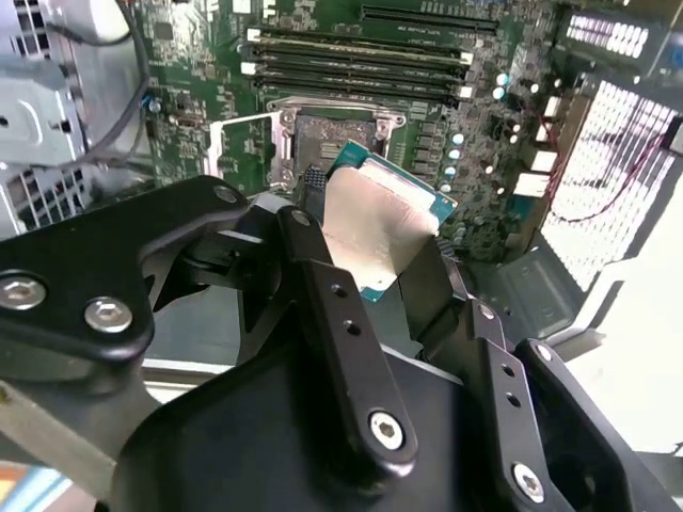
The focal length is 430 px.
Prompt: What's the straight distance from the cpu at 379,229 over to pixel 603,80, in cm?
Response: Approx. 21.0 cm

Prompt: What's the straight distance from pixel 571,314 over to pixel 596,472, in cm?
Response: Approx. 19.4 cm

Prompt: What's the straight distance from pixel 211,303 over to pixel 241,204, in cm?
Response: Approx. 22.1 cm

Prompt: What's the straight distance from pixel 81,285 over to pixel 186,496, in cm?
Response: Approx. 3.5 cm

Prompt: What depth does the camera see the cpu at 379,229 at, in cm?
Response: Approx. 14.9 cm

Prompt: What distance is pixel 211,303 from the camera at, in cm?
Response: Approx. 30.9 cm

Prompt: What's farther from the viewpoint: pixel 241,204 or pixel 81,285?
Response: Pixel 241,204

Prompt: What's the camera depth reading for pixel 603,80, in cm?
Response: Approx. 25.9 cm

